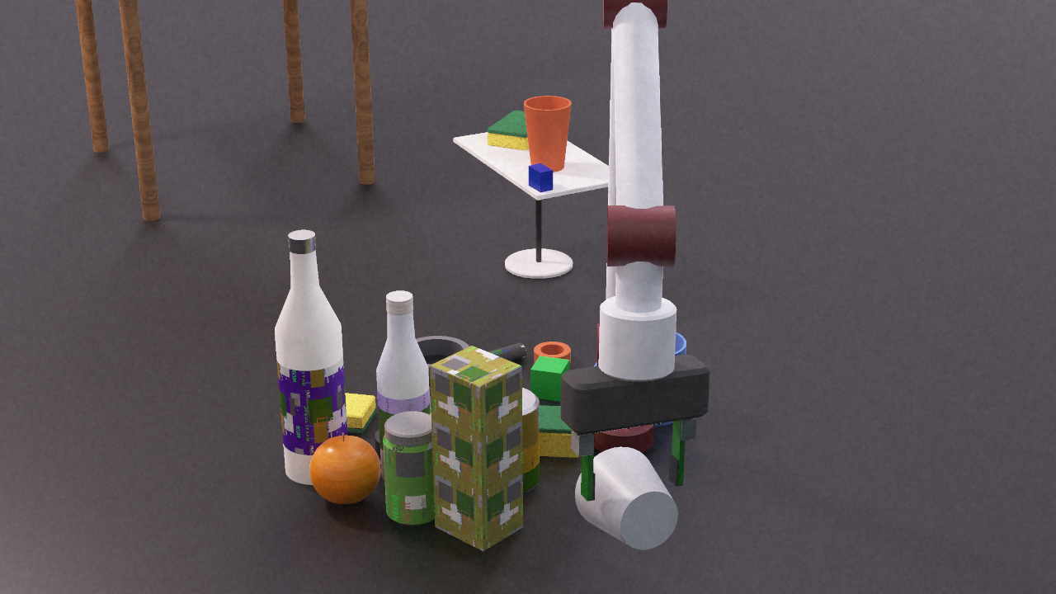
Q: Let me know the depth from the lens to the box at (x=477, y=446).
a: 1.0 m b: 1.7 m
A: b
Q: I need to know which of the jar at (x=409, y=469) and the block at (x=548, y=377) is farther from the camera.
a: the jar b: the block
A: b
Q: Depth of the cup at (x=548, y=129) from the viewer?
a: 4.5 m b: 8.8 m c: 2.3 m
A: c
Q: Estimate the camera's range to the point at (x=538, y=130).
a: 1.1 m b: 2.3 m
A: b
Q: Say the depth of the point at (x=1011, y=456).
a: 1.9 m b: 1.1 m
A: a
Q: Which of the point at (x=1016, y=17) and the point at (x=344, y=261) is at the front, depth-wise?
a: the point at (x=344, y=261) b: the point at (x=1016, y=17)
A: a
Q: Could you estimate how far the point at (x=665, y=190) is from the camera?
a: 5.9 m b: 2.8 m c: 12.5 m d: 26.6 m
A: b
